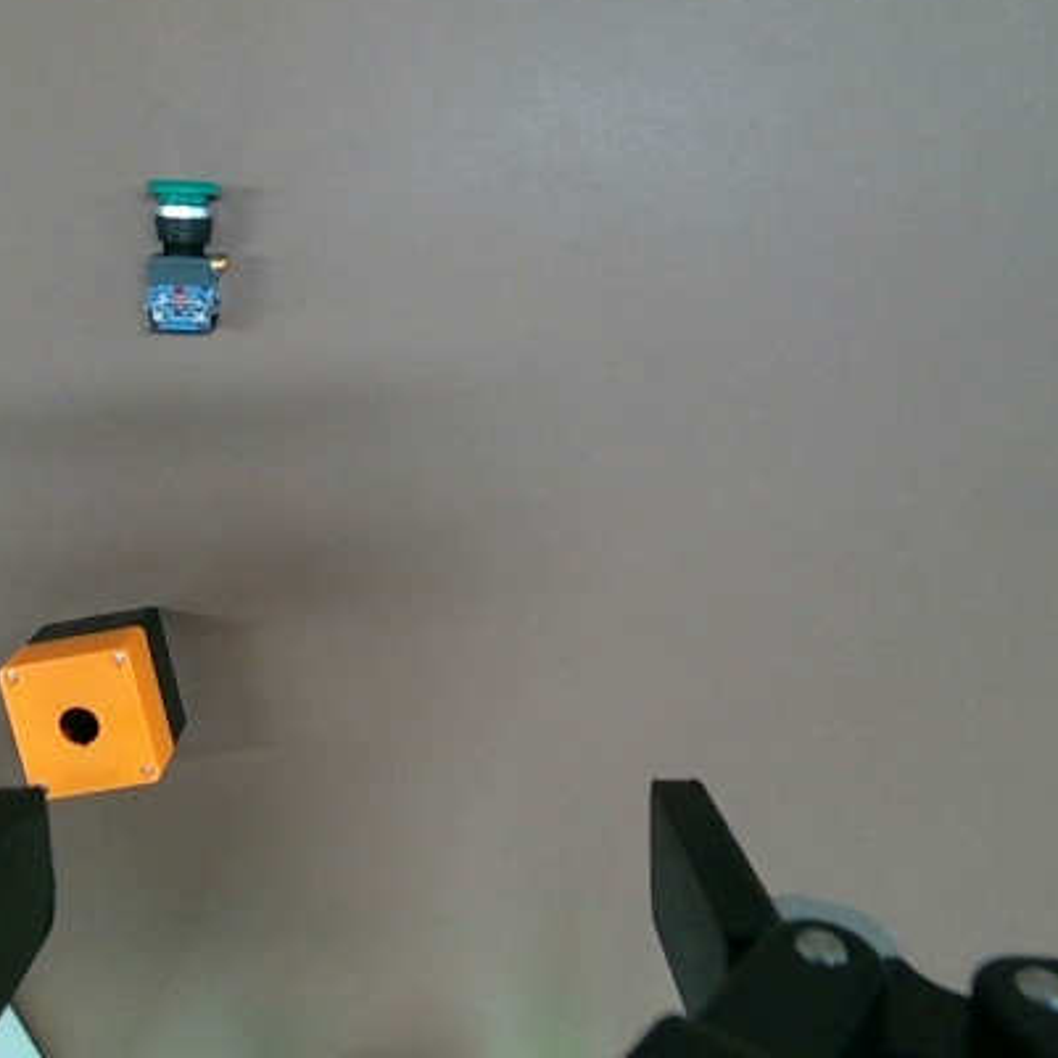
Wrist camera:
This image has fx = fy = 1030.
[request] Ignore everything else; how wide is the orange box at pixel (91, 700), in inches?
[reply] 3.5 inches
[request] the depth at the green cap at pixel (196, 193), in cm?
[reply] 52.7 centimetres
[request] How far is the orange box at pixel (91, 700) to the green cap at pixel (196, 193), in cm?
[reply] 27.2 centimetres
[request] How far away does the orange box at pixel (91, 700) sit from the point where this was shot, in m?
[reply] 0.539 metres
